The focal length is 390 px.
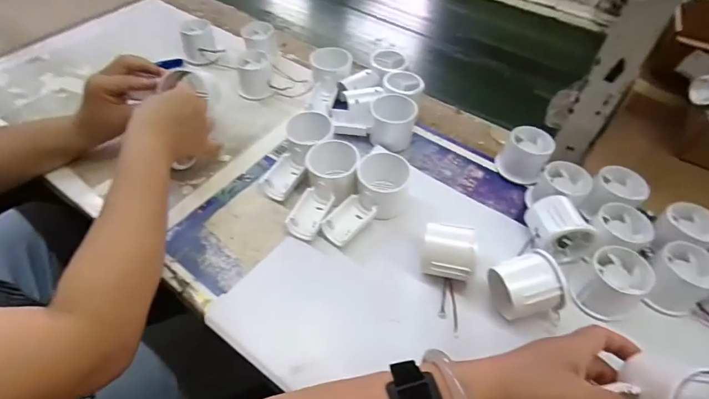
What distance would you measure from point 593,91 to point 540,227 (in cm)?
16.3

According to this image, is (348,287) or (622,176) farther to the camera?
(622,176)

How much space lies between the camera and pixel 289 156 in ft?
1.576

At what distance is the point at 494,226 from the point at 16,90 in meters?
0.705

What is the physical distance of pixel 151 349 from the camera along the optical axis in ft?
1.825

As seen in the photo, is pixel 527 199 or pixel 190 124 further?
pixel 527 199

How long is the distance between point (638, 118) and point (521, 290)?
441 millimetres

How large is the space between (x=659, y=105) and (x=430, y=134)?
347mm

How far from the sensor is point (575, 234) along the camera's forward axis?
402mm

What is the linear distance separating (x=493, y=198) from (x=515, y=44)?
52.8 cm

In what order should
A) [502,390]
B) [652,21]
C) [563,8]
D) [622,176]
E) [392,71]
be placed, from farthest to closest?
[563,8], [392,71], [622,176], [652,21], [502,390]

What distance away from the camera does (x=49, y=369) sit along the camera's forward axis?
0.916ft

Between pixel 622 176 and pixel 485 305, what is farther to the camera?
pixel 622 176

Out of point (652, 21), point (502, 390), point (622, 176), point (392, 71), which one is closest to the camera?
point (502, 390)

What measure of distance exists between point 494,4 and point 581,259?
0.667 meters

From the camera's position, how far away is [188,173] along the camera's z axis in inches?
18.97

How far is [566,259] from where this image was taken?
1.357ft

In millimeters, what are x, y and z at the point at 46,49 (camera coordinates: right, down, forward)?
(-507, -246, 645)

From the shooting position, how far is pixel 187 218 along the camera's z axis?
17.27 inches

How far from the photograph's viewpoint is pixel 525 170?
1.568 ft

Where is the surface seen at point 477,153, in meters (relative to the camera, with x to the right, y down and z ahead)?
(0.167, -0.063, 0.531)

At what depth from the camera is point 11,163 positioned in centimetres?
45.8

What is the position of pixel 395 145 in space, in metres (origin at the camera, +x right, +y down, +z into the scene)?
(0.054, -0.070, 0.514)
